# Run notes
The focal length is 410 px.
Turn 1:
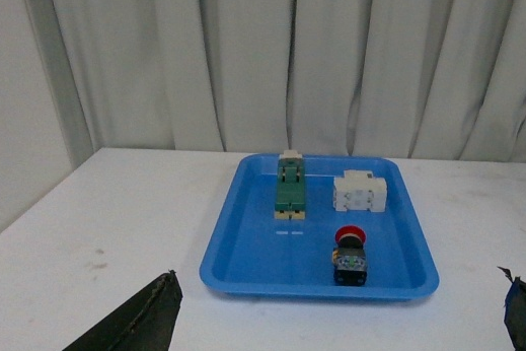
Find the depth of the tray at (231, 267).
48.9 centimeters.

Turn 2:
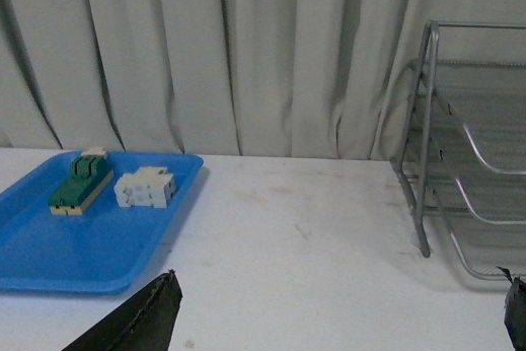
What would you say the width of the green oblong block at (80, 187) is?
5.4 centimeters.

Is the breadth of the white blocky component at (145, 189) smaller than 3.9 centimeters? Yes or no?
No.

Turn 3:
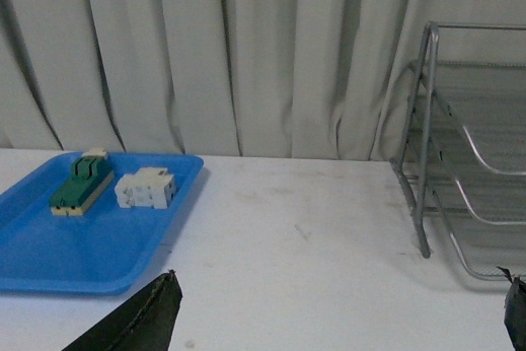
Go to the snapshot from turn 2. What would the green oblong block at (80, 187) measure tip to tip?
11.9 centimeters.

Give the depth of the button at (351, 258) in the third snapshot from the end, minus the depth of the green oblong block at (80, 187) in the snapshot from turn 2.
-12.6 centimeters.

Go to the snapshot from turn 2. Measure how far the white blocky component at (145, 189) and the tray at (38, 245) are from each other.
15.2 centimeters.

